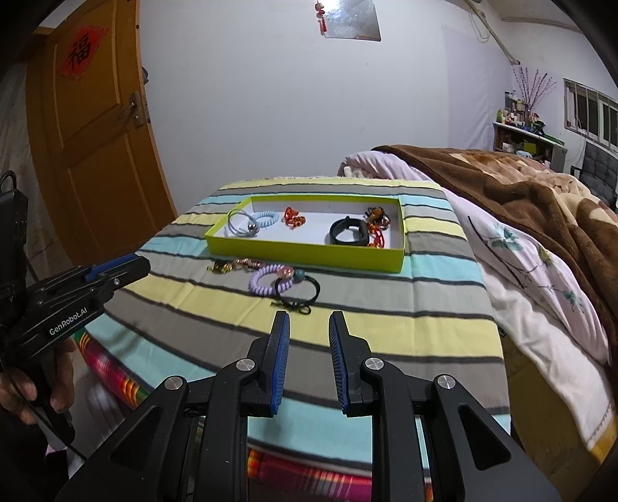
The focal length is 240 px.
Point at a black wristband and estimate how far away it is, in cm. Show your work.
Position in the image: (338, 227)
Endpoints: (330, 229), (368, 232)
Size in the image = √((368 − 330)² + (232 − 229)²) = 38 px
Physical size ≈ 5.5 cm
Distance from the camera = focal length × physical size / size in the image = 240 × 5.5 / 38 = 34.7 cm
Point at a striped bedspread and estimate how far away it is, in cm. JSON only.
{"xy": [187, 319], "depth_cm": 24.4}
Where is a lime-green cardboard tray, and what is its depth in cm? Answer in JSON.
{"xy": [323, 255], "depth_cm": 29.0}
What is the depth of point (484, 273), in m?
0.394
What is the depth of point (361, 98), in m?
1.245
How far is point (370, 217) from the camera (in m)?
0.352
